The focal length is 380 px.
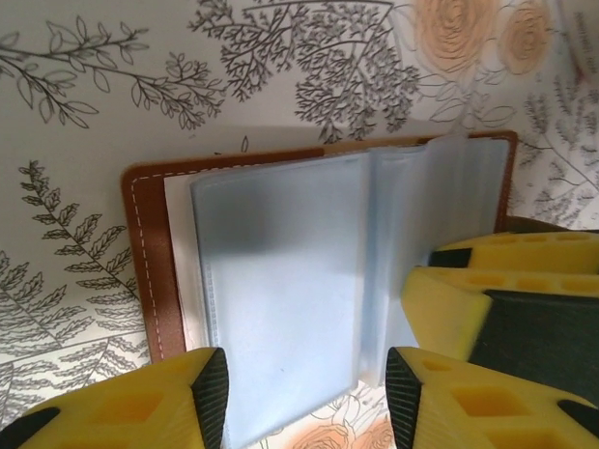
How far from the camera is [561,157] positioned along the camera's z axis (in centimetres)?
19.1

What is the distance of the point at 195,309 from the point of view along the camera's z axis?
114 mm

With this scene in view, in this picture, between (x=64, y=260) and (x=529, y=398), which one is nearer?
(x=529, y=398)

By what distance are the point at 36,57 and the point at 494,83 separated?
153 mm

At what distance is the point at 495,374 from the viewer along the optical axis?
0.073 m

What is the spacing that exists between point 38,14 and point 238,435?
137 mm

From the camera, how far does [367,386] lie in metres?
0.174

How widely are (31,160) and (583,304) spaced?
0.436 ft

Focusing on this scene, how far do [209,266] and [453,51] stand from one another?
11.4 centimetres

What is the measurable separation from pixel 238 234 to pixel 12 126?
5.9cm

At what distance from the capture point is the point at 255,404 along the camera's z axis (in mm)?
134

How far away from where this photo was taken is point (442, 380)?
7.1 centimetres

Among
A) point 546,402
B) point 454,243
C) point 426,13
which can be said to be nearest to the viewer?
point 546,402

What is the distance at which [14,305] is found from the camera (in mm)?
94

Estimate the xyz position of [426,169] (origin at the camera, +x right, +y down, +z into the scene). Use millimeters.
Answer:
(47, -21, 140)

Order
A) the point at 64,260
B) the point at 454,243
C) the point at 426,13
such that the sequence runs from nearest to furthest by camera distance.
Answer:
the point at 64,260, the point at 426,13, the point at 454,243

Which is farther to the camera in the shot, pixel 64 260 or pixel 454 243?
pixel 454 243

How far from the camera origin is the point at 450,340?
0.358 feet

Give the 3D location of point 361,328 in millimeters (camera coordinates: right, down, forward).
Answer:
(25, 41, 149)

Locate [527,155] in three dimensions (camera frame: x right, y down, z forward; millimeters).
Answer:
(108, -33, 177)

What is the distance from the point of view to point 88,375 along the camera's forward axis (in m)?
0.109

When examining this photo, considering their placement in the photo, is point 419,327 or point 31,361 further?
point 419,327

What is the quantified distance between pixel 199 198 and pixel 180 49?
38 millimetres
